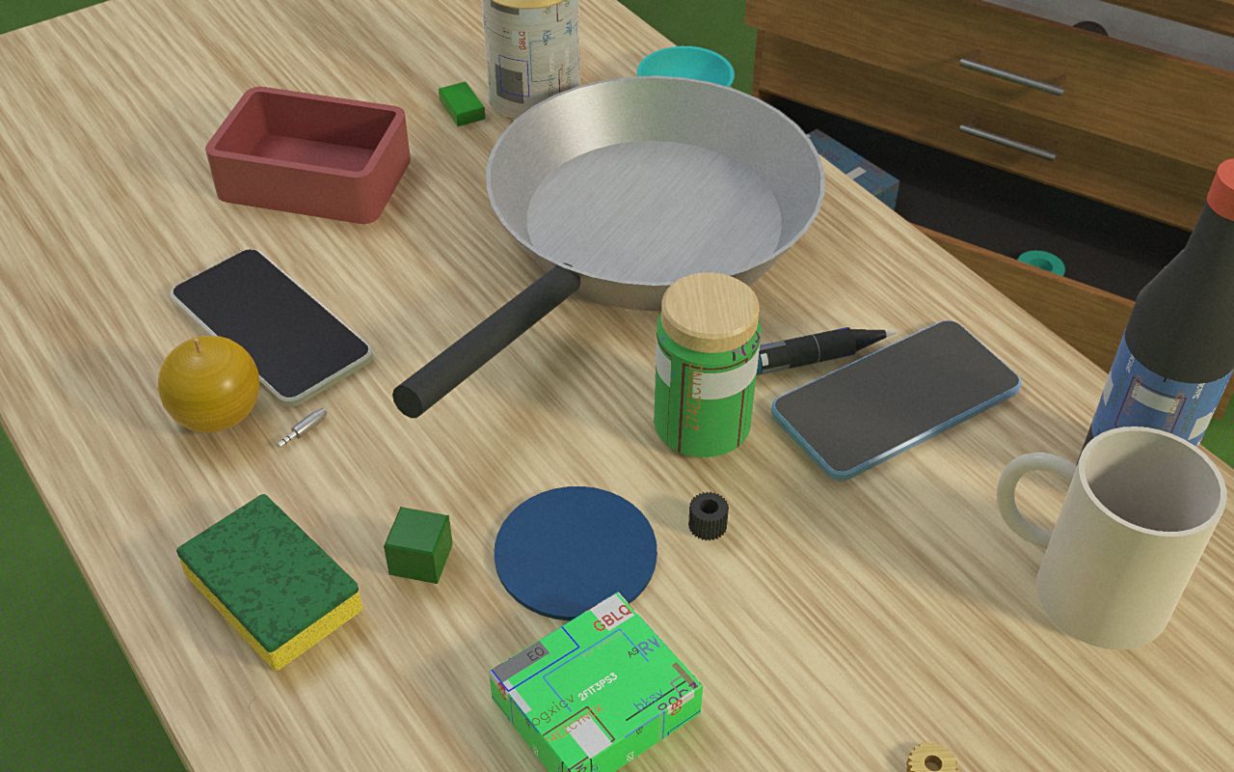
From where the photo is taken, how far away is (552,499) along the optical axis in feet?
2.772

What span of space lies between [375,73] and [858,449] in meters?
0.544

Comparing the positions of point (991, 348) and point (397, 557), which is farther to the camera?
point (991, 348)

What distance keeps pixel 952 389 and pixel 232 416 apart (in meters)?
0.452

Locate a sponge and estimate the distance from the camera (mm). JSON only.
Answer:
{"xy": [270, 581], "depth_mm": 777}

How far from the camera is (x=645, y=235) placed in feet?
3.329

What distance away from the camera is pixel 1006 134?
183.4 cm

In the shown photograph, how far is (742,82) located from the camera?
7.430 feet

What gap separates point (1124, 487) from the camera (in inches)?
31.01

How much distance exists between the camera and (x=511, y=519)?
0.834 meters

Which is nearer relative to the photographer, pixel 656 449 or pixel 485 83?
pixel 656 449

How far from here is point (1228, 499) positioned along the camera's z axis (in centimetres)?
85.2

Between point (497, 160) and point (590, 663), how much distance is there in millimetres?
420

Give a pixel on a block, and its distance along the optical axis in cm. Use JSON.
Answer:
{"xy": [418, 544], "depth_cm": 78.9}

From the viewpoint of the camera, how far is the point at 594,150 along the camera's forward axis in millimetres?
1085

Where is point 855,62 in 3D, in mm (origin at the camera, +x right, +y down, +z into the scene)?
(319, -432, 1885)

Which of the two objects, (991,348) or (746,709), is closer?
(746,709)

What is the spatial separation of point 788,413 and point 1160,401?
8.75 inches

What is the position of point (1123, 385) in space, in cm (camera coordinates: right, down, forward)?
(28.3, 0.0, 78.9)
